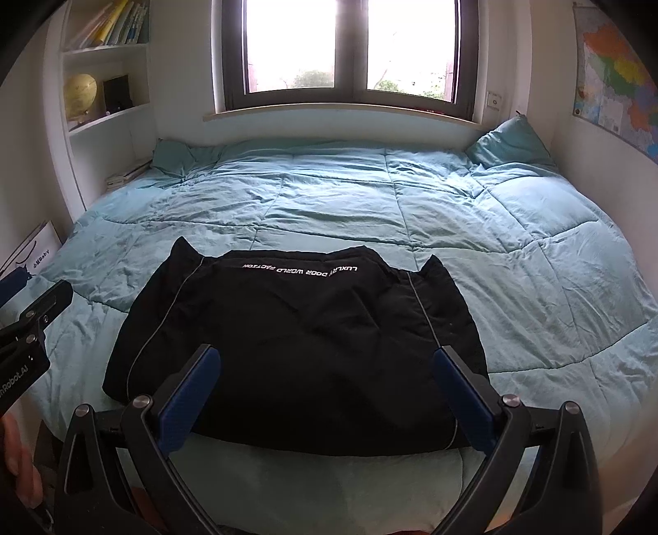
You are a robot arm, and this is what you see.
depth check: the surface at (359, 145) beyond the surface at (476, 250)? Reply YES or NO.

YES.

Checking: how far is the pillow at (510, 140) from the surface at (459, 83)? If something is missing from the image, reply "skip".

The real-world distance between the pillow at (510, 140) and the surface at (459, 83) is approximately 15.3 inches.

